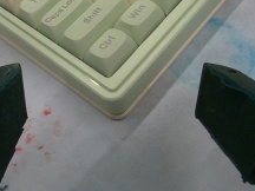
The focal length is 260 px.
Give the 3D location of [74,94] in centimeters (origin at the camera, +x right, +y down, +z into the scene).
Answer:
(-3.1, 0.0, 14.7)

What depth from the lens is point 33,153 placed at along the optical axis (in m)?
0.133

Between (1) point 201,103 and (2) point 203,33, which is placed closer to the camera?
(1) point 201,103

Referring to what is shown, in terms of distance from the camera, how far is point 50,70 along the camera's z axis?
0.488 feet

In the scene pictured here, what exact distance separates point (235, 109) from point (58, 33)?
94 mm

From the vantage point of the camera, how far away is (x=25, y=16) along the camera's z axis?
14.3 centimetres

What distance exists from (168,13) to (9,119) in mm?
97

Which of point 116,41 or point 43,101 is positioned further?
point 43,101

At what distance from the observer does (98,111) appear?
0.140m

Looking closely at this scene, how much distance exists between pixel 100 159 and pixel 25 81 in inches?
2.85

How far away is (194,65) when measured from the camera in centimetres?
14.6

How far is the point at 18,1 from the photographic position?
14.7 centimetres

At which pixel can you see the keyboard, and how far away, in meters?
(96, 14), 0.133 meters

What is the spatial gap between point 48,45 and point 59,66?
1.4 centimetres

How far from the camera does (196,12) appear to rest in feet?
0.457

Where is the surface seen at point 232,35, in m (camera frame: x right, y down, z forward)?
(0.058, -0.034, 0.151)

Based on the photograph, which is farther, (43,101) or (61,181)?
(43,101)

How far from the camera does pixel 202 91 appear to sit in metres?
0.105
